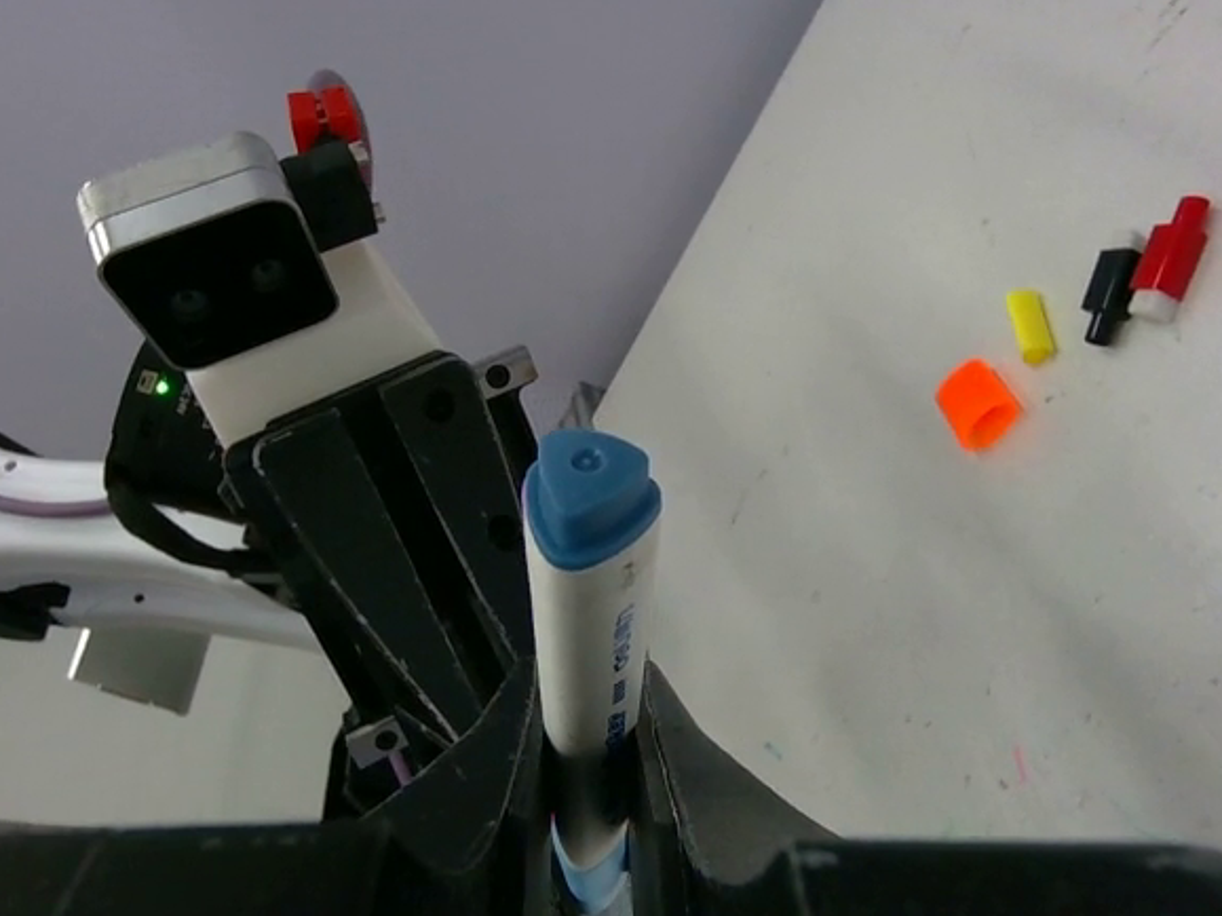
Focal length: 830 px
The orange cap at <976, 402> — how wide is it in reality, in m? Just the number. 0.026
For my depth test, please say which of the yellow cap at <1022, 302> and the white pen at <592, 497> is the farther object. yellow cap
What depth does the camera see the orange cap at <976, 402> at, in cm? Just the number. 33.2
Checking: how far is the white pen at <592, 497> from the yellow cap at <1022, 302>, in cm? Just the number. 31.5
